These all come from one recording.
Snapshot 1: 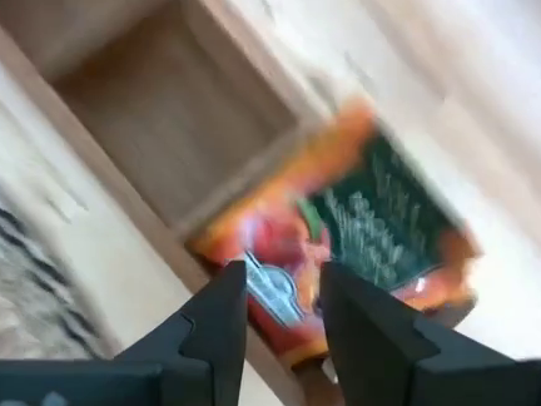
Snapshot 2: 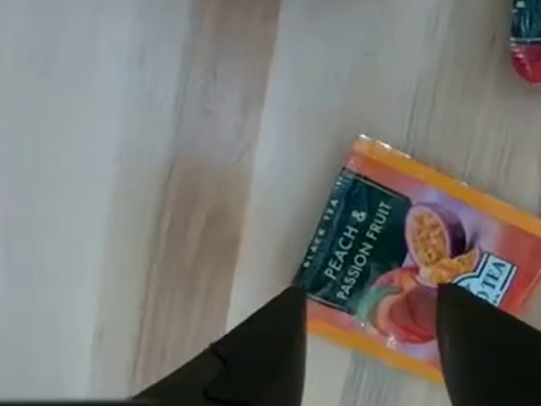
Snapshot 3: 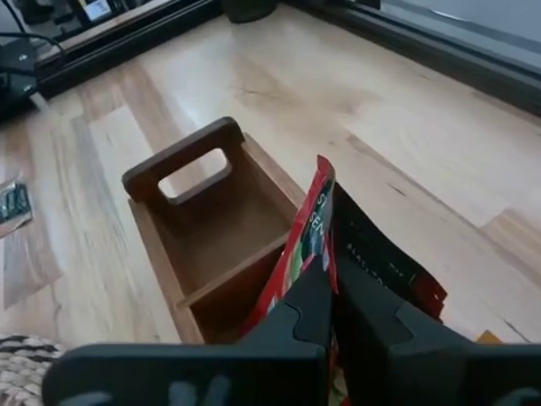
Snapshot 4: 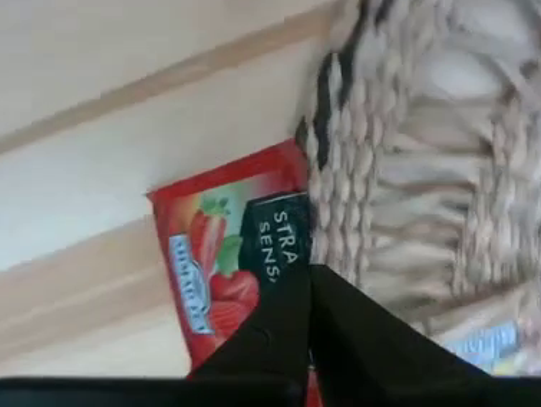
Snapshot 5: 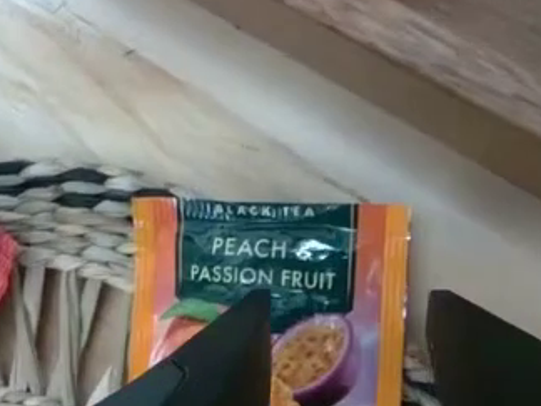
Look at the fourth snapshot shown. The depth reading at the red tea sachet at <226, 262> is 14.0 cm.
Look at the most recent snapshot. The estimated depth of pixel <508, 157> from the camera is 11.6 cm.
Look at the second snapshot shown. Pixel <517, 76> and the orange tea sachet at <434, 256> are 6.2 cm apart.
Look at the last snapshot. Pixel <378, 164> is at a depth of 13.0 cm.
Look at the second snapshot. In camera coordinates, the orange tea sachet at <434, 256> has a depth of 15.3 cm.
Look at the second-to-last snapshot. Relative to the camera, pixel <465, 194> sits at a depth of 15.8 cm.
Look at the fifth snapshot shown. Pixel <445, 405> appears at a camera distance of 9.3 cm.
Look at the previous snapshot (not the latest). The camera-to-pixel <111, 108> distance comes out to 14.9 cm.
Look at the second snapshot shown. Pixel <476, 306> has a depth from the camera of 8.7 cm.
